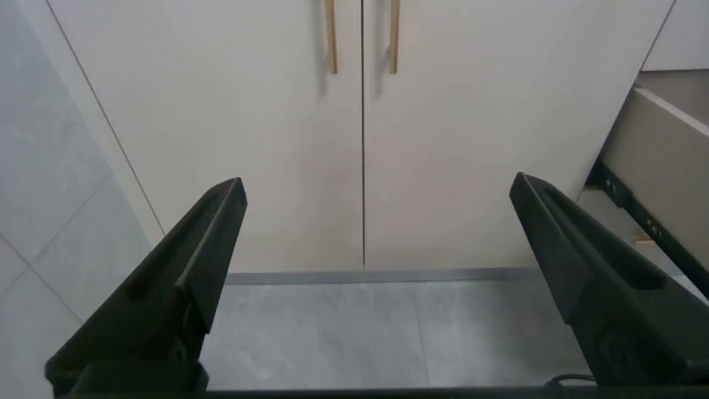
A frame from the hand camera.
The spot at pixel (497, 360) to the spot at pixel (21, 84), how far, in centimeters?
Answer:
Best guess: 93.6 cm.
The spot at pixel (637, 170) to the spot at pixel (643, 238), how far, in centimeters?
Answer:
Best guess: 27.1 cm.
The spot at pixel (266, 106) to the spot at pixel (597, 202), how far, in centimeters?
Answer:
Best guess: 63.3 cm.
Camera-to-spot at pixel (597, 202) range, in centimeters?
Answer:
68.9 cm from the camera.
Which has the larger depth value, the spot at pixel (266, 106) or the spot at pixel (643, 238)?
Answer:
The spot at pixel (643, 238), I'd say.
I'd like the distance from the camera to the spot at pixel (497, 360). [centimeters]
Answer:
About 77.1 cm from the camera.
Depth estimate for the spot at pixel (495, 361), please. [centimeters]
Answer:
That's 76.9 cm.
